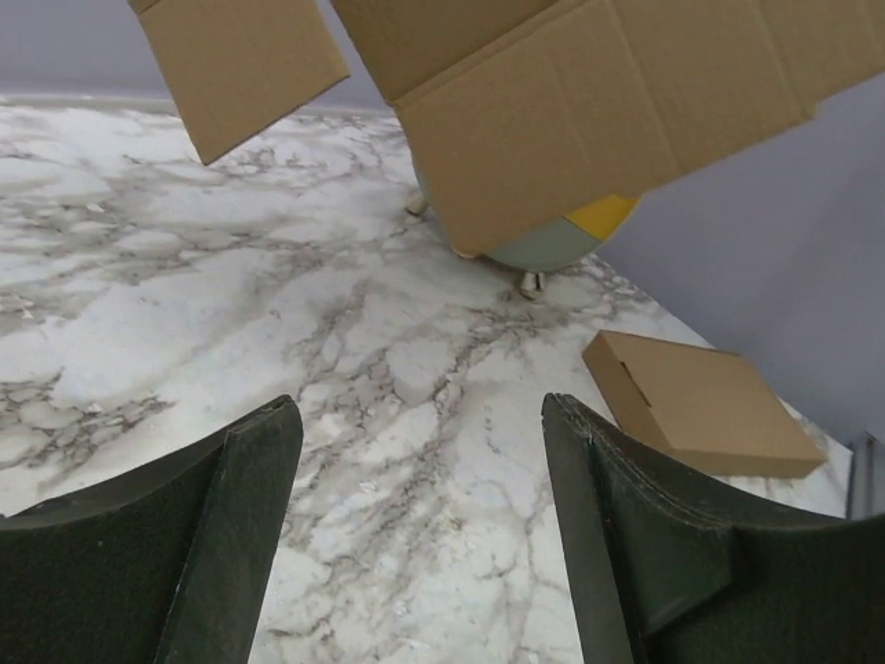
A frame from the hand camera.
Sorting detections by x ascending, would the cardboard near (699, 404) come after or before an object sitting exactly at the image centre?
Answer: After
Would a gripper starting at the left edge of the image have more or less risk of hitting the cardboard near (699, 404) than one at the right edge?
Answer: Less
